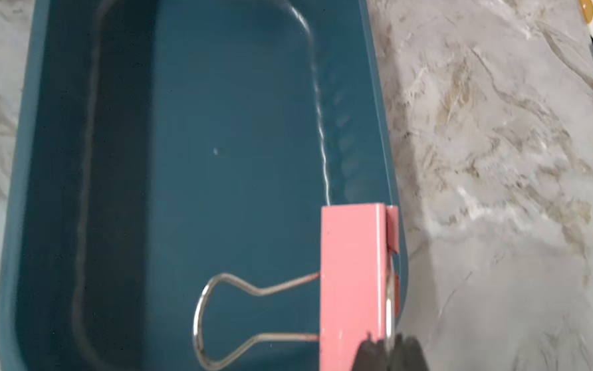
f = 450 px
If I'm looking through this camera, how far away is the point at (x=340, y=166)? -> I'd estimate 299 mm.
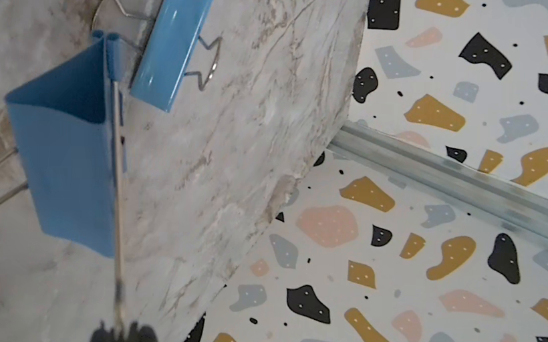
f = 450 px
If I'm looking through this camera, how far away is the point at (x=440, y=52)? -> I'd estimate 516 mm.
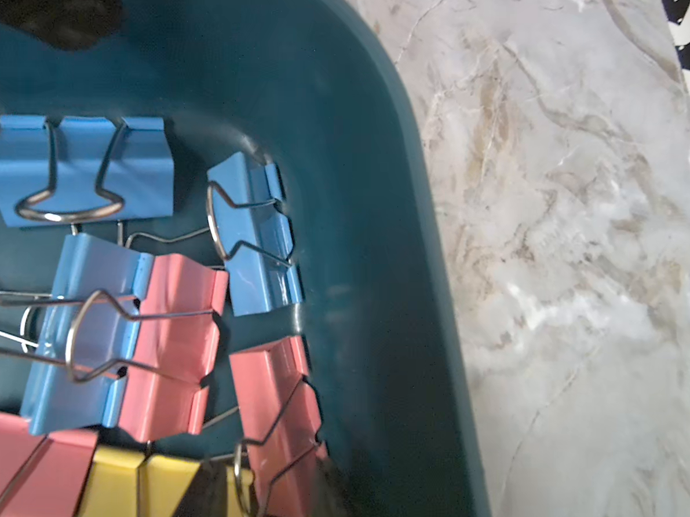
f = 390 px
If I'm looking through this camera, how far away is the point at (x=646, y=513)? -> I'd estimate 233 mm.
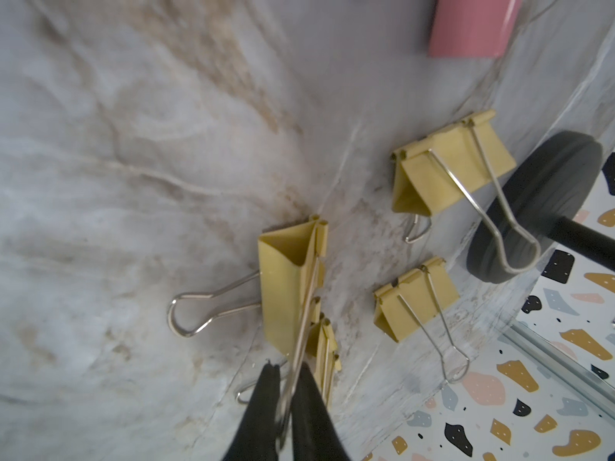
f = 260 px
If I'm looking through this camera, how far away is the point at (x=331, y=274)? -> I'd estimate 124 mm.
